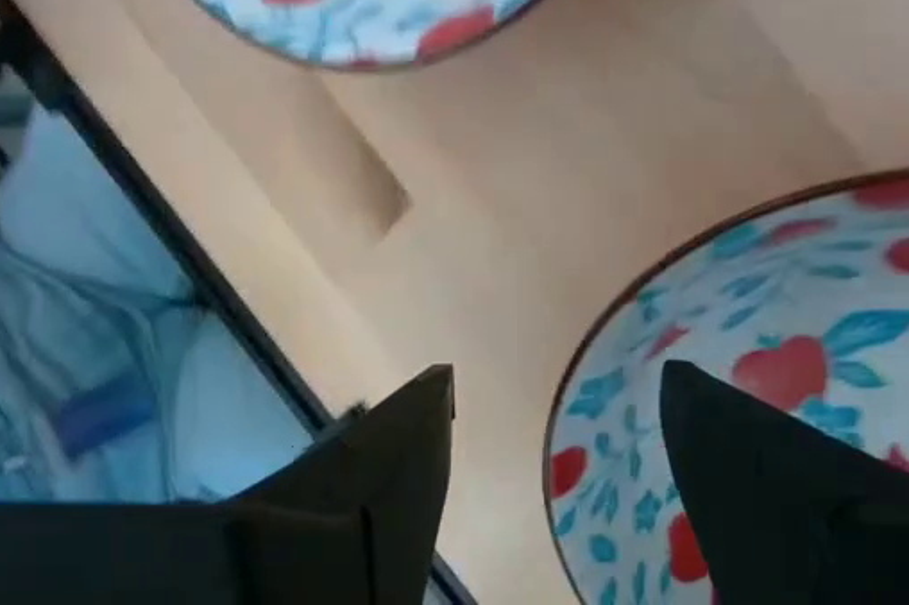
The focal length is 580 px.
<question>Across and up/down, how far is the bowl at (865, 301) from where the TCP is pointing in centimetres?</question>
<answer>6.6 cm to the right, 1.0 cm up</answer>
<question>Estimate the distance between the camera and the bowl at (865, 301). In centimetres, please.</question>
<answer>roughly 12.0 cm</answer>
